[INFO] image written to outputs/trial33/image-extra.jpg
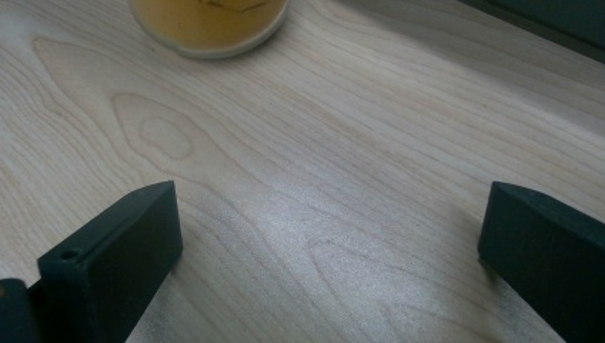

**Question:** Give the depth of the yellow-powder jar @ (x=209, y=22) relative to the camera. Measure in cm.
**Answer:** 10.6

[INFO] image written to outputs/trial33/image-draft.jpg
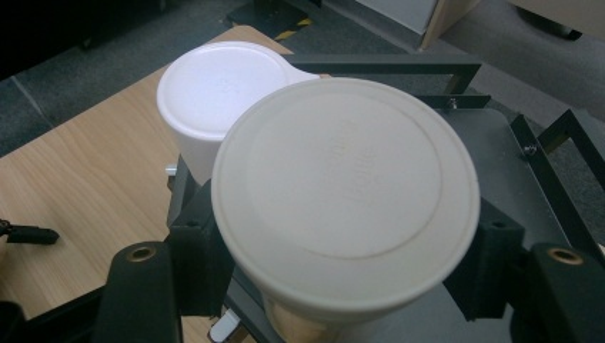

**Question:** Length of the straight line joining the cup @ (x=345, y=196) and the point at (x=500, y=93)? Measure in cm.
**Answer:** 156.7

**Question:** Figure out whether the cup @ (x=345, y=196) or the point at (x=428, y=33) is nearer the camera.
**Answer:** cup @ (x=345, y=196)

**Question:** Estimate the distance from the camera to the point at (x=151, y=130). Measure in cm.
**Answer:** 42.3

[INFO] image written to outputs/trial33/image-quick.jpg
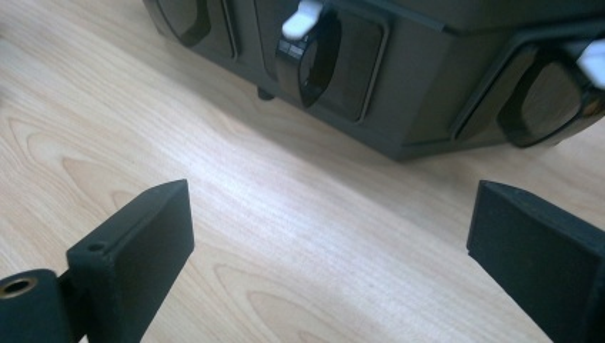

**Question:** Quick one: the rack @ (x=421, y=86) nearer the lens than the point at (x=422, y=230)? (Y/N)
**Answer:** Y.

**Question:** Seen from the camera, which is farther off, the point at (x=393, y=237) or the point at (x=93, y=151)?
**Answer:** point at (x=93, y=151)

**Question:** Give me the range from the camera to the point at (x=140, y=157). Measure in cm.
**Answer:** 23.2

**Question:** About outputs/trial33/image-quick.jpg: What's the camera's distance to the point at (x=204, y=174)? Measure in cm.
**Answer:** 22.5

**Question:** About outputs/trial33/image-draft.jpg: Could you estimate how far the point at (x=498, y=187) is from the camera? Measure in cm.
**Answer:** 24.6

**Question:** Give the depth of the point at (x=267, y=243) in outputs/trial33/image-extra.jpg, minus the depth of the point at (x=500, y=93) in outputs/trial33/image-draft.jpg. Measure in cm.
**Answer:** -124.2

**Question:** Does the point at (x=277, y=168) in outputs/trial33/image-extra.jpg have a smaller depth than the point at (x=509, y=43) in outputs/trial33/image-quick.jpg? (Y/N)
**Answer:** Y.

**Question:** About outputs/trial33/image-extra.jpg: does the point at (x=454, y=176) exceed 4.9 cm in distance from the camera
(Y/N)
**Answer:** Y.

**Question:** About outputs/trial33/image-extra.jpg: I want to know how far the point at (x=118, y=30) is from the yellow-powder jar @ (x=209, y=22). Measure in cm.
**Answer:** 5.9

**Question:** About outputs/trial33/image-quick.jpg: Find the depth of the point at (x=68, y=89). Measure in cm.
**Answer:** 26.5

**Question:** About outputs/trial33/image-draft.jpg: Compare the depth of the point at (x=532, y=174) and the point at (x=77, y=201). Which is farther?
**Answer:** point at (x=77, y=201)

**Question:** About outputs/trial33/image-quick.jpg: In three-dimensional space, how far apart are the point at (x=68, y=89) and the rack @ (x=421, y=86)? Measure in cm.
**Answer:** 28.5

